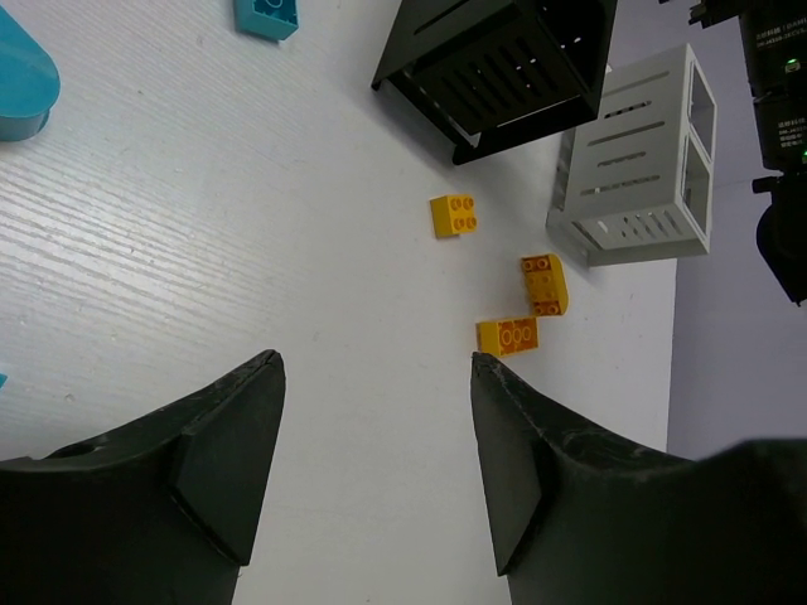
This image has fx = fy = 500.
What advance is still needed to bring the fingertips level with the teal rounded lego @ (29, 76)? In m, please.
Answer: 0.122 m
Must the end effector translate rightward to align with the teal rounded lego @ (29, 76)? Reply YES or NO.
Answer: NO
